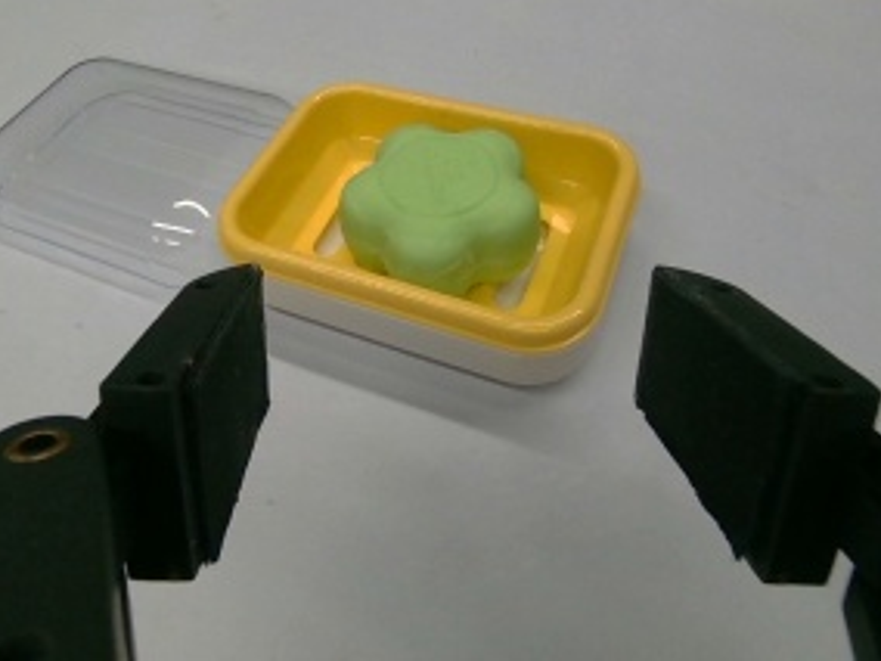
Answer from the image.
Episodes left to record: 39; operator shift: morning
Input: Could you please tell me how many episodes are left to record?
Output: 39 episodes
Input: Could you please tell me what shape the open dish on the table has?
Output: Rectangular with rounded corners
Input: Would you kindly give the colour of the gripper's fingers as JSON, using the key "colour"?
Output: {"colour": "black"}
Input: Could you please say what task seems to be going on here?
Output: Picking up or placing soap
Input: How wide is the green flower-shaped soap seen at [445, 203] where the fingers would close on it? Use centimetres. Leave out the unit.
Output: 6.3
